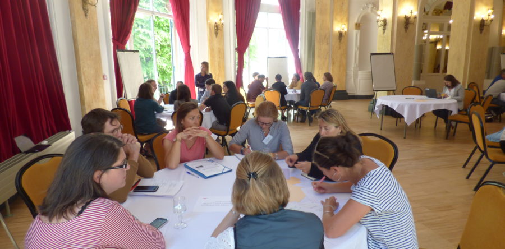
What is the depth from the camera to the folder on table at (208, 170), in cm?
227.3
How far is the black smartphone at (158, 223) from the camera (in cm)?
150.2
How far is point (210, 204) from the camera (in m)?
1.707
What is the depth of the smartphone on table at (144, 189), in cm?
187.9
